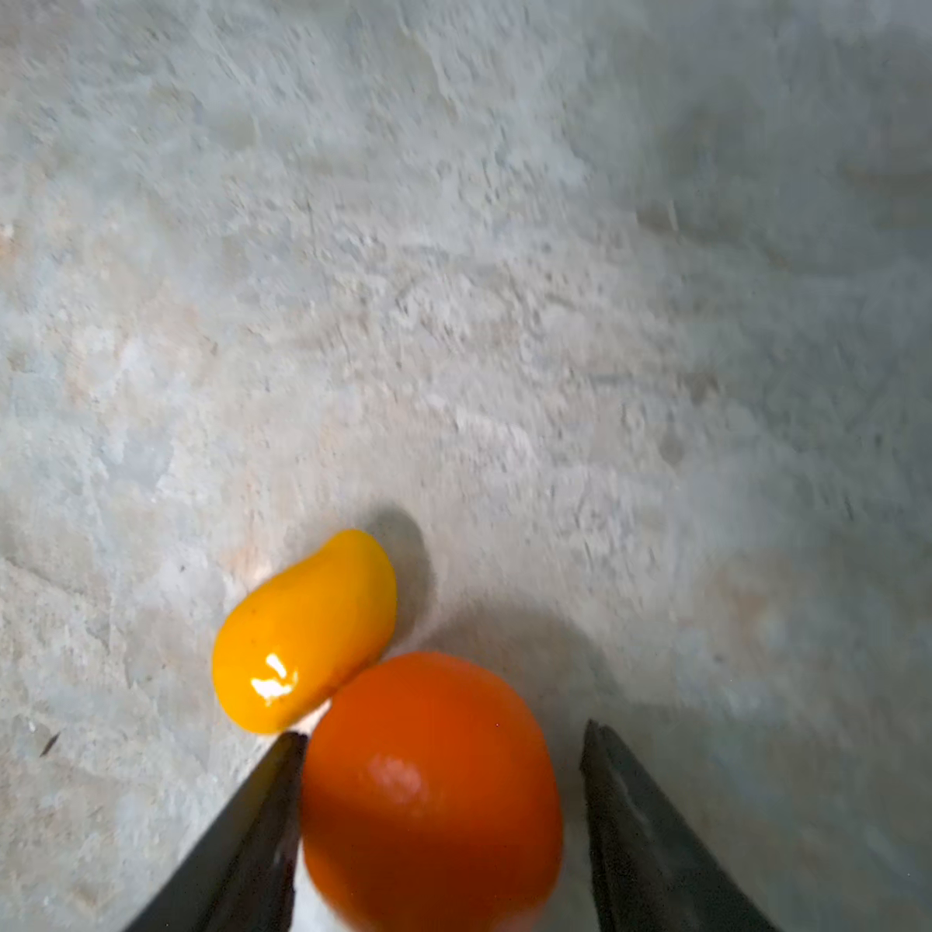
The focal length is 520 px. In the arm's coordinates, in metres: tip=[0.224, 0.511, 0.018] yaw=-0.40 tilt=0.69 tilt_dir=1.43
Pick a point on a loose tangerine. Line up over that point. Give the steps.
Loose tangerine: pixel (423, 798)
Going straight down, the gripper lands at: (435, 760)
Offset right in the image ~ 0.002 m
Offset up in the image ~ 0.002 m
Image right, in the arm's axes = (cos(yaw), sin(yaw)) = (cos(-0.40), sin(-0.40)) = (0.921, -0.389)
Image up, in the arm's axes = (-sin(yaw), cos(yaw)) = (0.389, 0.921)
Move = offset right * image right + offset up * image up = 0.002 * (0.921, -0.389) + 0.002 * (0.389, 0.921) = (0.003, 0.001) m
Target = tip + move = (0.224, 0.511) + (0.003, 0.001) = (0.227, 0.512) m
Length of the move = sqrt(0.003**2 + 0.001**2) = 0.003 m
Lined up before moving (within 0.02 m)? 0.003 < 0.02, so yes
